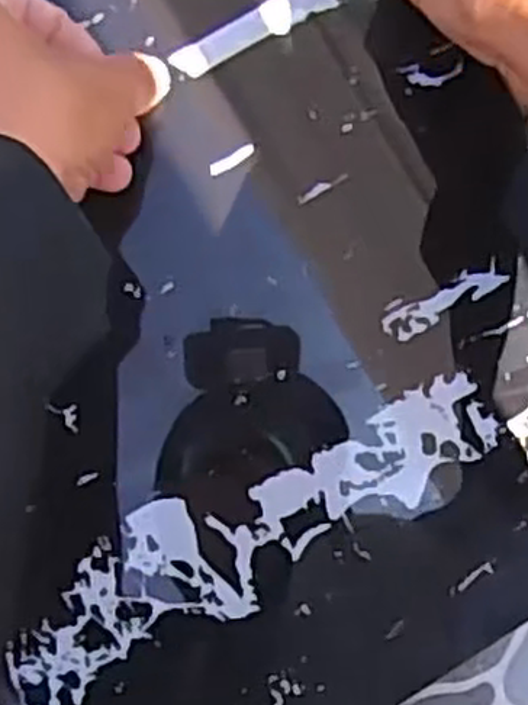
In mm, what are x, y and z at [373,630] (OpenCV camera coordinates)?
(50, 127, 456)

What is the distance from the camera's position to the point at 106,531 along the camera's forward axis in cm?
46.0

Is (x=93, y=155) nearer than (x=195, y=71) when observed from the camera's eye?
Yes

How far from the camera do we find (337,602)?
45.6 cm

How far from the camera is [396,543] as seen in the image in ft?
1.50

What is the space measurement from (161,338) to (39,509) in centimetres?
46.9

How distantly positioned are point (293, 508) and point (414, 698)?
0.11m

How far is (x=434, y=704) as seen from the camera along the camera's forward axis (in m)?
0.47

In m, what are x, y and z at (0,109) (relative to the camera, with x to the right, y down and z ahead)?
(-0.083, -0.077, 0.344)

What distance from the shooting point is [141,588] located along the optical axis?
1.483ft

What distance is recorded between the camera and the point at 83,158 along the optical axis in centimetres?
36.9

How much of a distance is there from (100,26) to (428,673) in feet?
1.05

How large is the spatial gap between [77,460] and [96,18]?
190 mm

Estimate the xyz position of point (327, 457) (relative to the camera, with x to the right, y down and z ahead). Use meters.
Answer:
(0.029, 0.048, 0.458)

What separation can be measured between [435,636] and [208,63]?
275 millimetres

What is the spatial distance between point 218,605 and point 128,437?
47.7 cm

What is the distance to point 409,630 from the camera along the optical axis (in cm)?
45.7

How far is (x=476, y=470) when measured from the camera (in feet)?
1.51

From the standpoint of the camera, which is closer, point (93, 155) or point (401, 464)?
point (93, 155)

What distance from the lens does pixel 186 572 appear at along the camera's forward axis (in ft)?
1.49
